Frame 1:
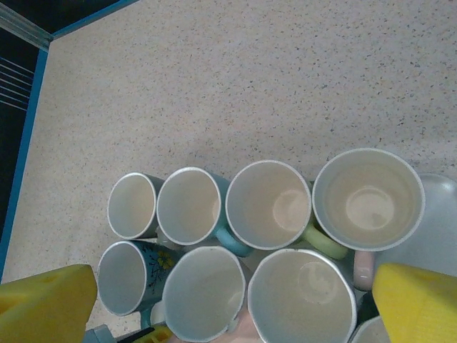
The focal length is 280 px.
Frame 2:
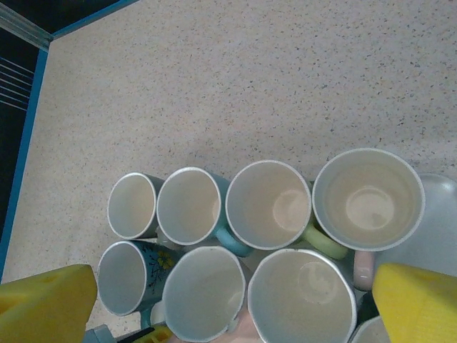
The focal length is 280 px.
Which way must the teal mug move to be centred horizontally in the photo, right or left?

right

